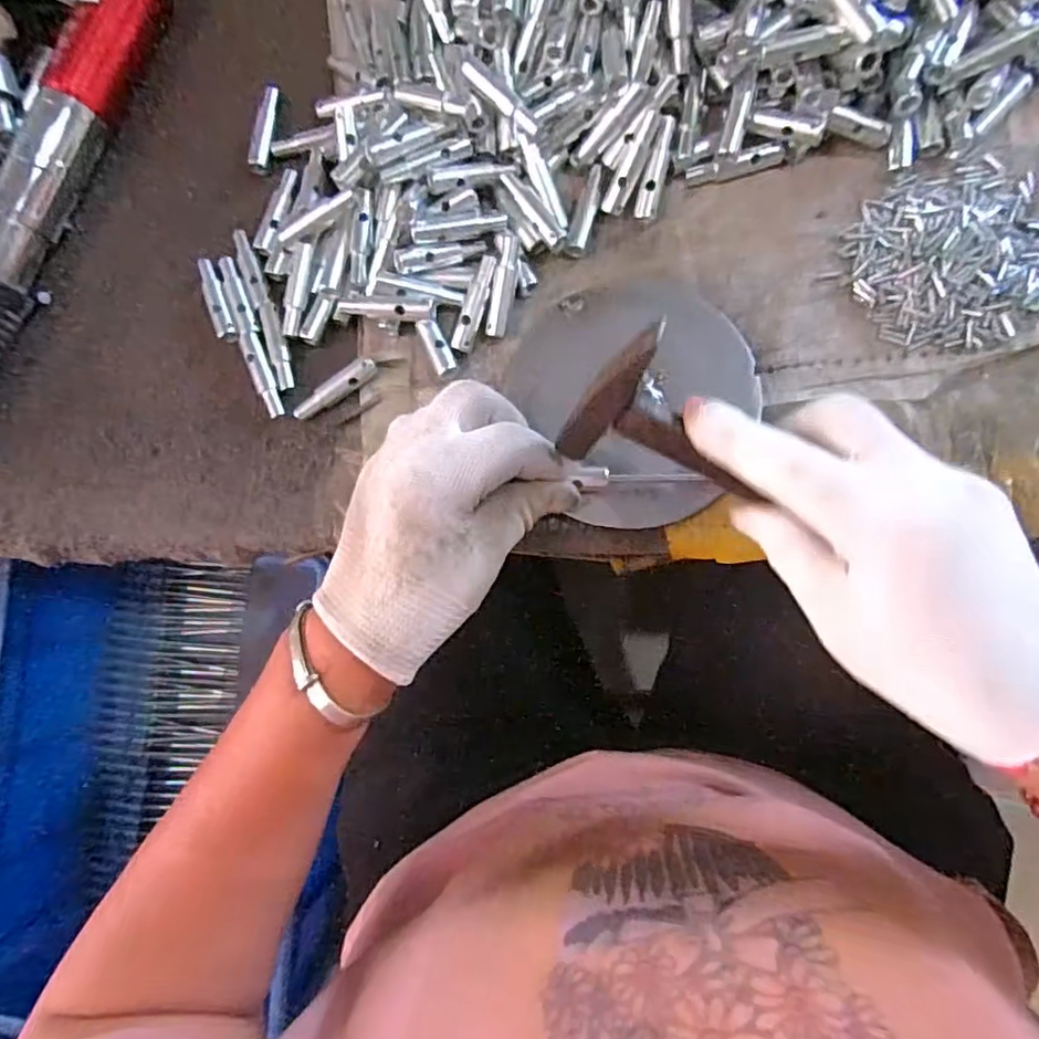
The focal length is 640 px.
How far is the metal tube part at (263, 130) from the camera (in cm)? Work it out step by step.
Opposite edges: (270, 85), (256, 173)
True span ≈ 5.1 cm
Span in pixels = √((270 - 256)² + (173 - 85)²) = 89 px
Depth = focal length × true span / span in pixels = 640 × 5.1 / 89 = 36.7 cm
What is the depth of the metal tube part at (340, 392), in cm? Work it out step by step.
Opposite edges: (295, 417), (375, 362)
True span ≈ 5.2 cm
Span in pixels = √((375 - 295)² + (417 - 362)²) = 97 px
Depth = focal length × true span / span in pixels = 640 × 5.2 / 97 = 34.3 cm
